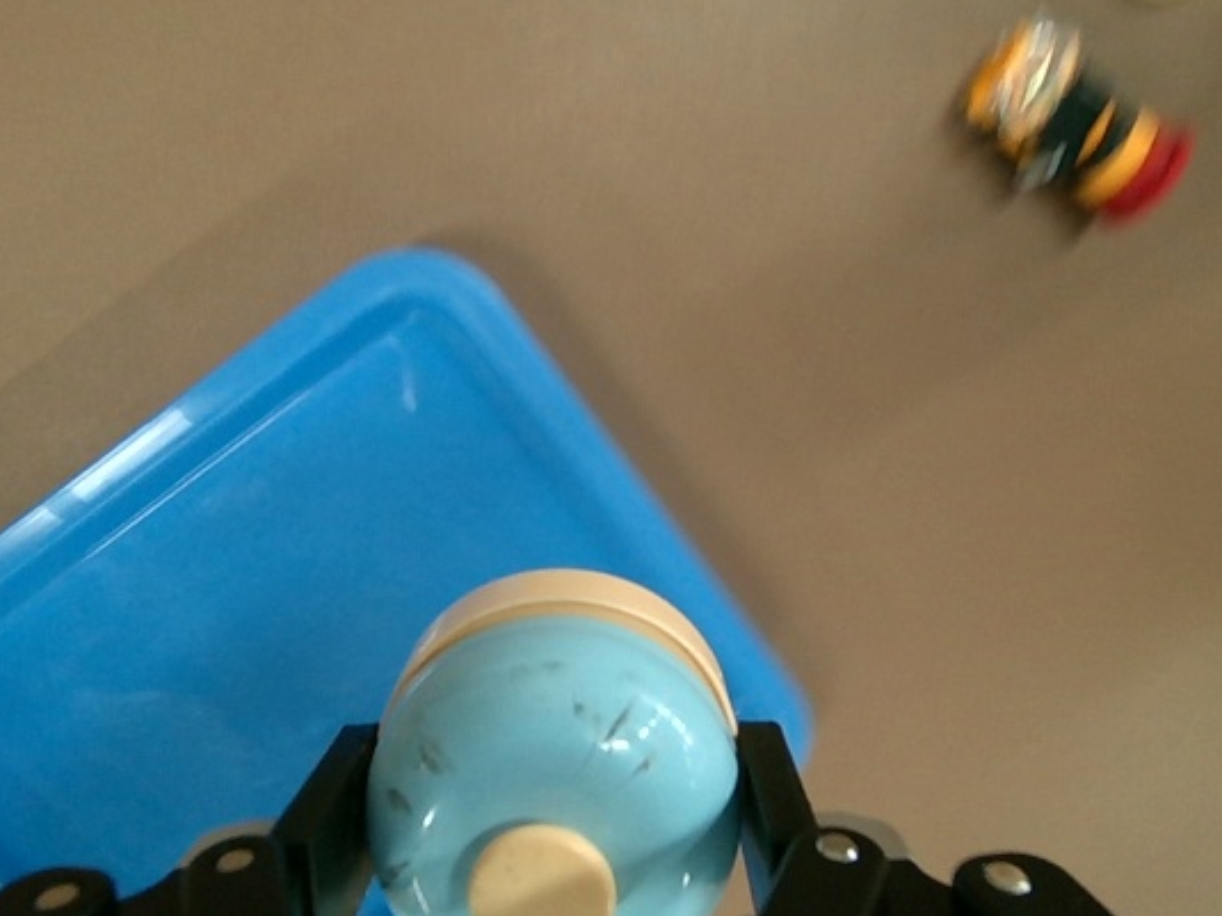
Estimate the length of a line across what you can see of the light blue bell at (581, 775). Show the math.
Real size ≈ 5.4 cm
Opposite edges: (368, 775), (738, 775)
Apparent size = 738 - 368 = 370 px
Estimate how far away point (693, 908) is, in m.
0.124
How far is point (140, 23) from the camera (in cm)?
29.7
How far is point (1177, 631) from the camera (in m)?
0.397
